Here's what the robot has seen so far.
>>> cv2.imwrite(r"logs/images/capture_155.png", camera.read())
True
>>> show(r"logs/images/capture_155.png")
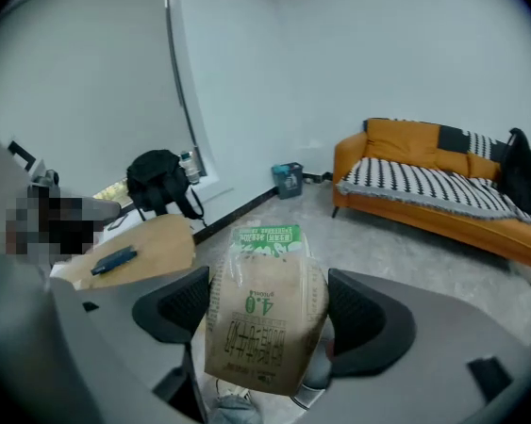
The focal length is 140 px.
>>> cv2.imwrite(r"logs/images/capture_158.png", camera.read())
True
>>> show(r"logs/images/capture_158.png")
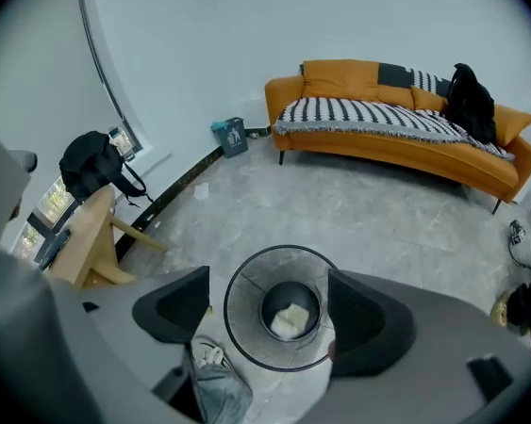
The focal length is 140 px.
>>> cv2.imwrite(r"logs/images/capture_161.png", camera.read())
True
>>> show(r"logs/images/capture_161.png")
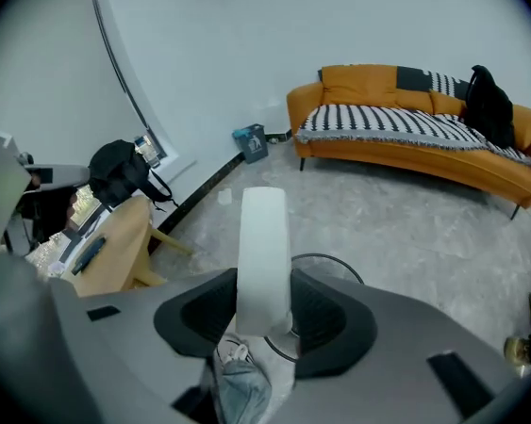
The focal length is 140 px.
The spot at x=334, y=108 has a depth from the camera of 27 inches.
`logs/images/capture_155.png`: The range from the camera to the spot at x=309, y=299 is 3 inches.
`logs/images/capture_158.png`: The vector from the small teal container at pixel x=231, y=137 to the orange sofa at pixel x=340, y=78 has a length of 35 inches.
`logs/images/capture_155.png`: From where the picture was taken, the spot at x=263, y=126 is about 41 inches away.
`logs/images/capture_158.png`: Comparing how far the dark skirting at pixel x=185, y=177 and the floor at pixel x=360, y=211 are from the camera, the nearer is the floor.
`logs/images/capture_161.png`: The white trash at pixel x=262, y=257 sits 4 inches from the camera.
